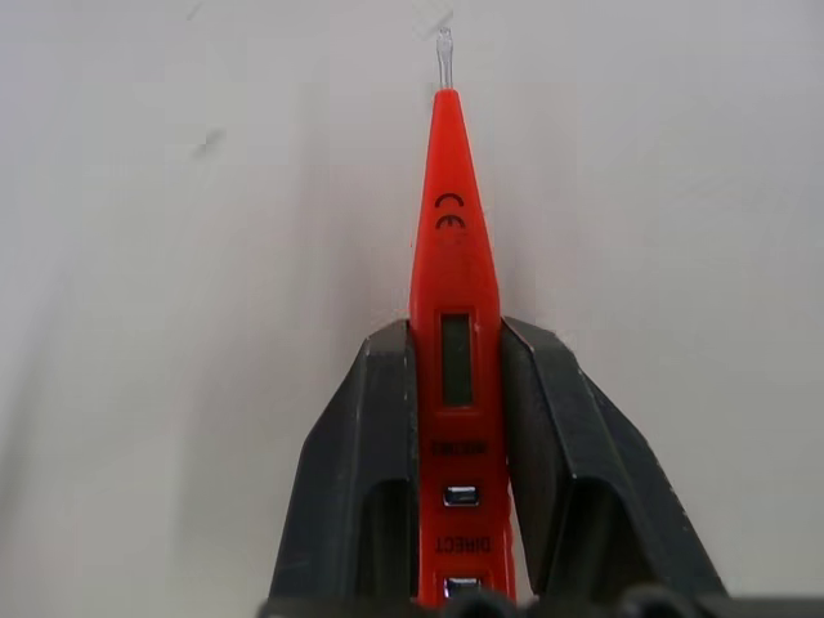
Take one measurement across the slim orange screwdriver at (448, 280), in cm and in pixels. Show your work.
Real size ≈ 8.9 cm
Endpoints: (438, 91), (465, 579)
Size in pixels = √((465 - 438)² + (579 - 91)²) = 489 px
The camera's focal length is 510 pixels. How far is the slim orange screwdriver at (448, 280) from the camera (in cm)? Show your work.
Distance from the camera = focal length × real size / size in pixels = 510 × 8.9 / 489 = 9.3 cm
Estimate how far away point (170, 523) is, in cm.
9.5
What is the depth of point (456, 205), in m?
0.090
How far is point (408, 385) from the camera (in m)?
0.071
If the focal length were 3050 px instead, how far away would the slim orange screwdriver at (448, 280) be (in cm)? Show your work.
Distance from the camera = focal length × real size / size in pixels = 3050 × 8.9 / 489 = 55.5 cm
